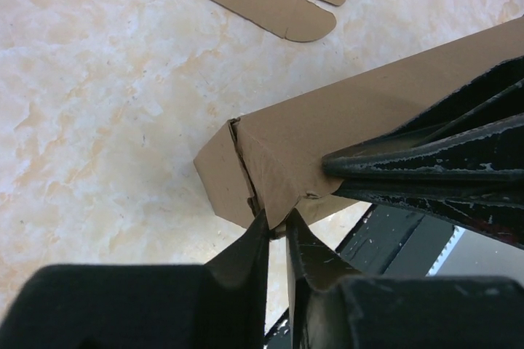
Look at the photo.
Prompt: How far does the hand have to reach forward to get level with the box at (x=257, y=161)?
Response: 1.1 centimetres

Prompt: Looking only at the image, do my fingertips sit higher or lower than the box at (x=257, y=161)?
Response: lower

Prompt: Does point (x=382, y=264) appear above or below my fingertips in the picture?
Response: below

